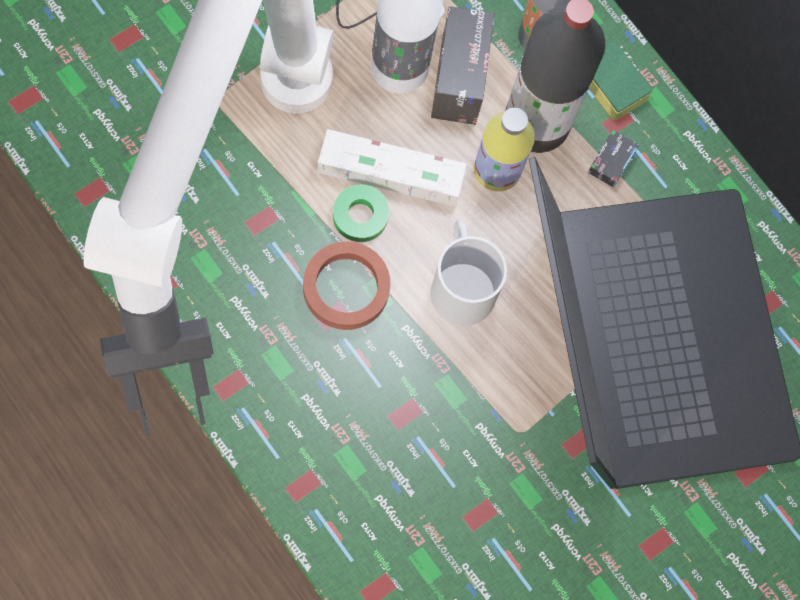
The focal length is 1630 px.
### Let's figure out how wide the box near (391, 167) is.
0.2 ft, roughly.

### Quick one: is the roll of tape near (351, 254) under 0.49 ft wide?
Yes

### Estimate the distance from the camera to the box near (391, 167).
The depth is 6.6 ft.

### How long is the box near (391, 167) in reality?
0.6 ft or so.

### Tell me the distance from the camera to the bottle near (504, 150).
It's 6.4 ft away.

